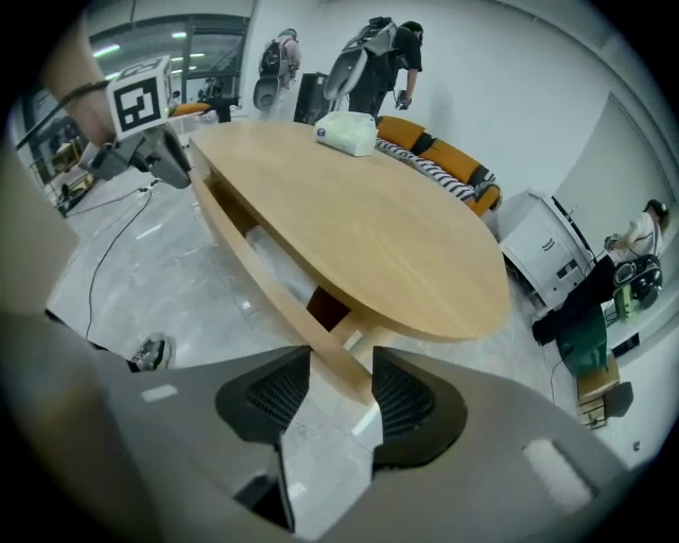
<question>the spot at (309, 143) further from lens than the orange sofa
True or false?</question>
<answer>false</answer>
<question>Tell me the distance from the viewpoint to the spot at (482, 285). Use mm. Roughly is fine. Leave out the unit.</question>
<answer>153</answer>
